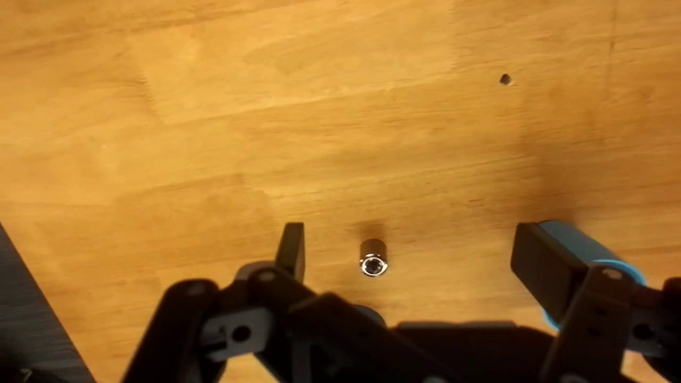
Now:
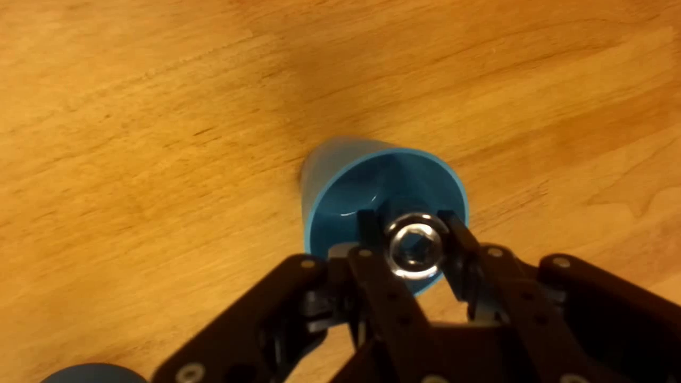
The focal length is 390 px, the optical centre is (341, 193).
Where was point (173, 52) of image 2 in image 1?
[476, 157]
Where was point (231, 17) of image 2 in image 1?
[516, 144]
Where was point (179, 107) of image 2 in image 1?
[467, 185]
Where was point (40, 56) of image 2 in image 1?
[409, 149]
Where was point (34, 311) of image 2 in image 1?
[348, 271]
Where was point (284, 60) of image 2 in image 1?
[538, 171]
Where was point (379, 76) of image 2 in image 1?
[596, 189]
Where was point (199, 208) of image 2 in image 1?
[455, 240]
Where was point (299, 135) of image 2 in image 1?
[530, 213]
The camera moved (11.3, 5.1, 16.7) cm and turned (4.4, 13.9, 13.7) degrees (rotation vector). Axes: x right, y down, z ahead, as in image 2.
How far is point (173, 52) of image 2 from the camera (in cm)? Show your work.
Same point in image 1: (476, 157)
Lens distortion: small
Corrected for the turn = (476, 157) rotated by (-4.4, -13.9, -13.7) degrees = (369, 170)
Disparity in x = 369 − 173 = 196 px
Pixels from centre = 369 − 341 = 28 px
Depth = (focal length × move right − pixels from centre × move ahead) / disparity = (390 × 11.3 − 28 × 16.7) / 196 = (4407 − 467.6) / 196 = 3939.4 / 196 = 20.1 cm
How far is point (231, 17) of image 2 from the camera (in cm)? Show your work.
Same point in image 1: (516, 144)
Lens distortion: small
Corrected for the turn = (516, 144) rotated by (-4.4, -13.9, -13.7) degrees = (400, 150)
Disparity in x = 400 − 231 = 169 px
Pixels from centre = 400 − 341 = 59 px
Depth = (focal length × move right − pixels from centre × move ahead) / disparity = (390 × 11.3 − 59 × 16.7) / 169 = (4407 − 985.3) / 169 = 3421.7 / 169 = 20.2 cm
